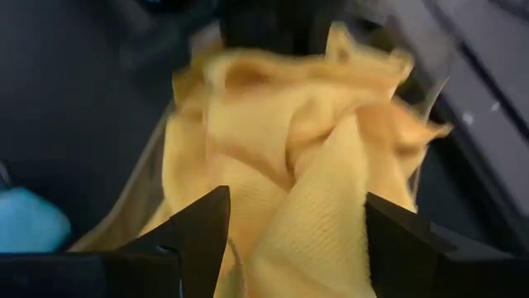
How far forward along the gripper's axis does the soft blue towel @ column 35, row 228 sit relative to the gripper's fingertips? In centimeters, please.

About 2.4 centimeters.

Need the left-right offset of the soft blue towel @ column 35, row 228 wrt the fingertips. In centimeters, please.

Left 13.5 centimeters.

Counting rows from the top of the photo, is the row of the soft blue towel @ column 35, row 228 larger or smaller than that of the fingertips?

Larger.

